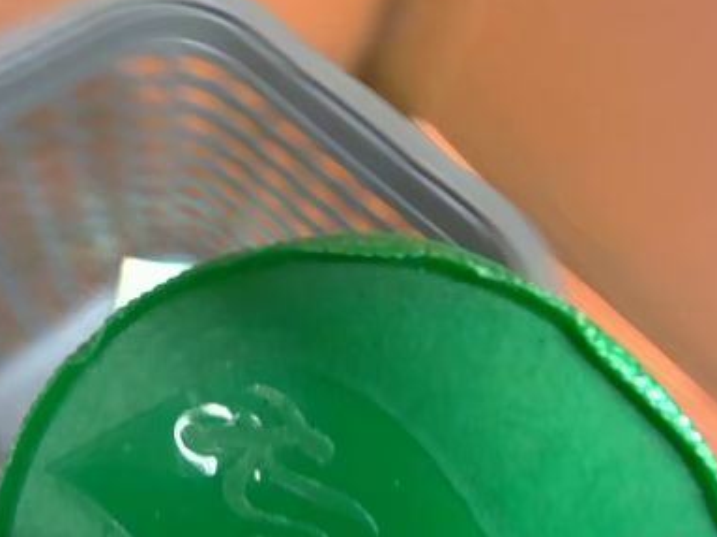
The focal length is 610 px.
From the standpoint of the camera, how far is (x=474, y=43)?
0.665 m

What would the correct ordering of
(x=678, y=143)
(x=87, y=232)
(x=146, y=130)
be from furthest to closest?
(x=678, y=143) → (x=87, y=232) → (x=146, y=130)

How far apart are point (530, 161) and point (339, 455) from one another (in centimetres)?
65.2

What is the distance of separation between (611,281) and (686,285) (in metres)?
0.073

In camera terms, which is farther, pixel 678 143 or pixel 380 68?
pixel 380 68

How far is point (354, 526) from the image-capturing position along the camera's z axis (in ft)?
0.243

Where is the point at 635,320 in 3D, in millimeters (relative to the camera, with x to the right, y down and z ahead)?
(289, 55, 656)

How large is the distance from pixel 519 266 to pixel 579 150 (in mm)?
383

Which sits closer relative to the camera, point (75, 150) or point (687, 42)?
point (75, 150)

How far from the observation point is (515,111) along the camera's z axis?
0.667 metres

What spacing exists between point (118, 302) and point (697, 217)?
0.516 metres

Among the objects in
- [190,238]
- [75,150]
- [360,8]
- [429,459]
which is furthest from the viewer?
[360,8]

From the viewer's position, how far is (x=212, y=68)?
35.6 cm

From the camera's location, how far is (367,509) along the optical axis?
75 millimetres

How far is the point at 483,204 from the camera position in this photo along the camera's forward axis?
307 millimetres

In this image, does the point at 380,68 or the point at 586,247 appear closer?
the point at 586,247

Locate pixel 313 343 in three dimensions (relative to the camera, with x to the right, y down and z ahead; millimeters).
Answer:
(-6, 10, 80)

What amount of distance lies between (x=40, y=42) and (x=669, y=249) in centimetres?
56.9

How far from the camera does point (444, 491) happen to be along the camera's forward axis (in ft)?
0.244

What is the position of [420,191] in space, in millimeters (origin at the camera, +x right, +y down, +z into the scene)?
(32, -41, 324)

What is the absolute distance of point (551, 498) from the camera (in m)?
0.073

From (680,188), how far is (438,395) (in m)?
0.575

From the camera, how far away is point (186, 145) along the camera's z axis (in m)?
0.406
